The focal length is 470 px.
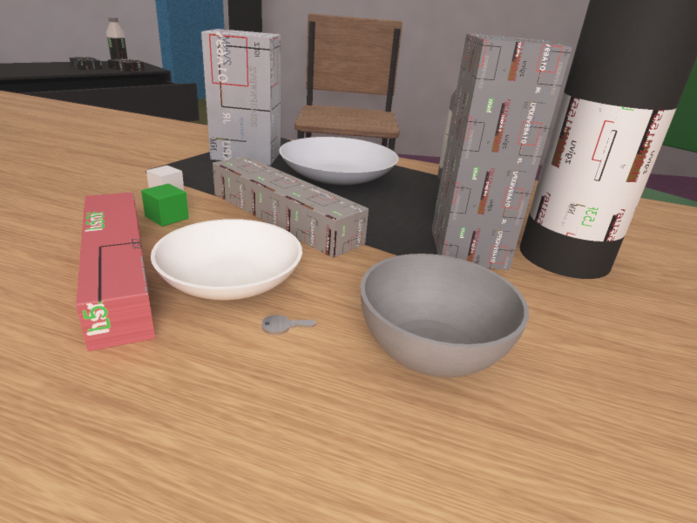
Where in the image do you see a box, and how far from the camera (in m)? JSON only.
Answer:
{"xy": [292, 205], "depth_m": 0.455}

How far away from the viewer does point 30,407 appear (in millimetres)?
264

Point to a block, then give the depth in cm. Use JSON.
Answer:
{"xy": [165, 204], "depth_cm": 46.2}

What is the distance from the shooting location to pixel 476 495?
23.7 cm

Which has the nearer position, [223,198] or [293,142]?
[223,198]

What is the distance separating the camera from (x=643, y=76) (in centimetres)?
35.5

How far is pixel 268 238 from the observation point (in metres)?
0.427

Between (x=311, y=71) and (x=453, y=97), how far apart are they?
1727 mm

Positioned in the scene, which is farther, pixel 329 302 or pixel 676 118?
pixel 676 118

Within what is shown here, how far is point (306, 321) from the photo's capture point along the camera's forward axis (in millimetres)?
348

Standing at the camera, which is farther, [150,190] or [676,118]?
[676,118]

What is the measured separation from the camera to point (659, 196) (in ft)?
4.763

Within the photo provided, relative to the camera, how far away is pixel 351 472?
243 mm

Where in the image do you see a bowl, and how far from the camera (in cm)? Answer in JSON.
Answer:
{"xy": [442, 313], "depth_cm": 35.8}

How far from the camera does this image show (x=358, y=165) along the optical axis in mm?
672

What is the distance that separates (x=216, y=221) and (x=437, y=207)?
221 millimetres

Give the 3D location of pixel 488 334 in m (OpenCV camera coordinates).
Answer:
(0.099, 0.051, 0.331)

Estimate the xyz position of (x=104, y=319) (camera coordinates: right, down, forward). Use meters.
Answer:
(-0.156, 0.037, 0.300)

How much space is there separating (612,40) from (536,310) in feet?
0.708

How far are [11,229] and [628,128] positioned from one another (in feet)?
1.804
